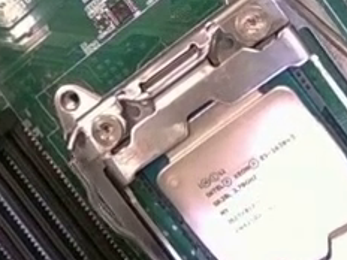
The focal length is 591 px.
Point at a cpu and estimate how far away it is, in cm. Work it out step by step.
Location: (266, 199)
Endpoints: (204, 242), (336, 141)
Apparent span = √((336 − 204)² + (242 − 141)²) = 166 px
Actual span ≈ 4.1 cm
Distance = focal length × actual span / apparent span = 591 × 4.1 / 166 = 14.6 cm
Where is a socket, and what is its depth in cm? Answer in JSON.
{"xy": [105, 129], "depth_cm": 15.7}
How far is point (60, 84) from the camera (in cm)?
16.3
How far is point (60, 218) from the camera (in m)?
0.169
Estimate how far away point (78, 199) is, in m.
0.167
